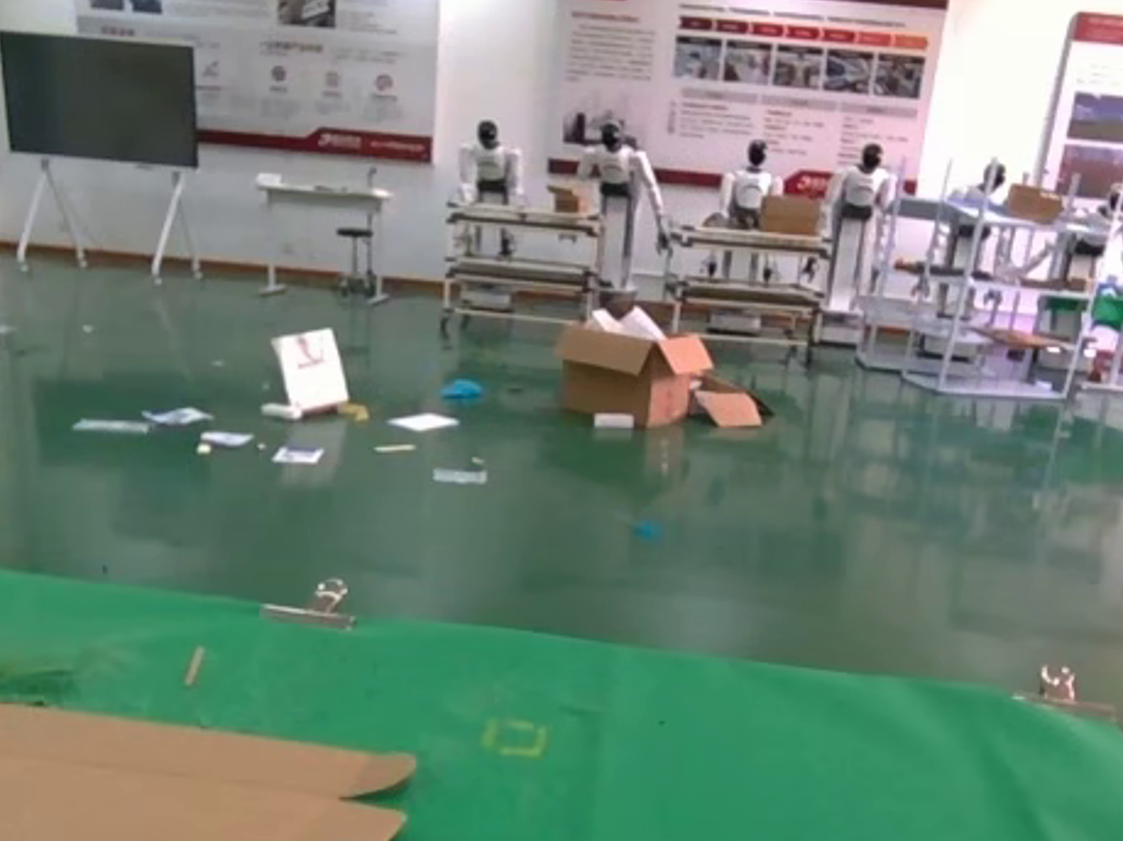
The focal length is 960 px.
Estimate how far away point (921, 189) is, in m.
5.327
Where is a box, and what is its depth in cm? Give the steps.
Location: (615, 372)
Edges: (563, 371), (687, 383)
Size in pixels = √((687 - 563)² + (383 - 371)²) = 125 px
True size ≈ 57.1 cm
Depth = focal length · true size / size in pixels = 960 · 57.1 / 125 = 438.5 cm
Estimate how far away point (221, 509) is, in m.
2.984
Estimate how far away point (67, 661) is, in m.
0.668
